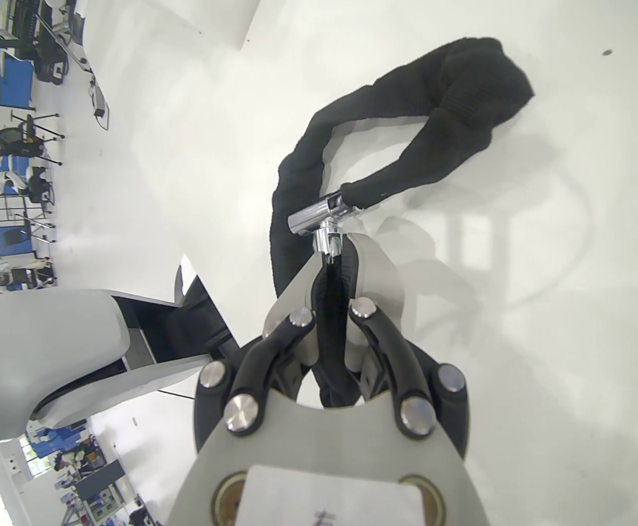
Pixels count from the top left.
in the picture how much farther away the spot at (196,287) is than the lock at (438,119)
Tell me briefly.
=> Around 70.9cm deeper.
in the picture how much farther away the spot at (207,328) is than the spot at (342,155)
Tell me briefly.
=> Around 59.9cm deeper.
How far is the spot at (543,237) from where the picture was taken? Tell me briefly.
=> I'd say 11.2cm.
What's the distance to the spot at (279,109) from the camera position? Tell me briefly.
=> The depth is 18.3cm.
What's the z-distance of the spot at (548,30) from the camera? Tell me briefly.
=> About 9.8cm.
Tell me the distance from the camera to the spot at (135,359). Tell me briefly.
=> I'd say 54.2cm.
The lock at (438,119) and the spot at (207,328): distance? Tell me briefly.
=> roughly 85.0cm
